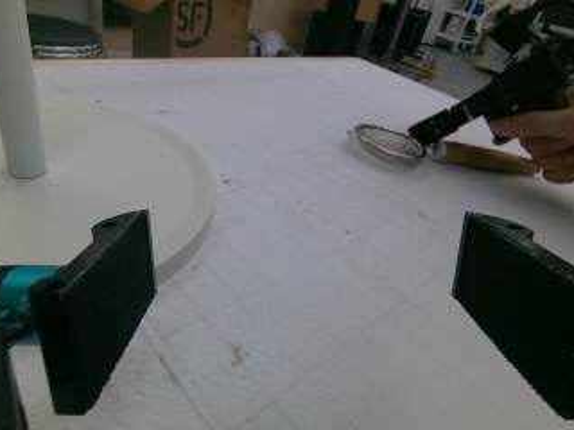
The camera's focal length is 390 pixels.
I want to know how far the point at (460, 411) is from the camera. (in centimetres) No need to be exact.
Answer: 17 centimeters.
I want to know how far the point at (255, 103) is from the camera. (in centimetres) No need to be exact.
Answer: 41 centimeters.
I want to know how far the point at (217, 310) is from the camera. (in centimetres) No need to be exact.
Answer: 18 centimeters.
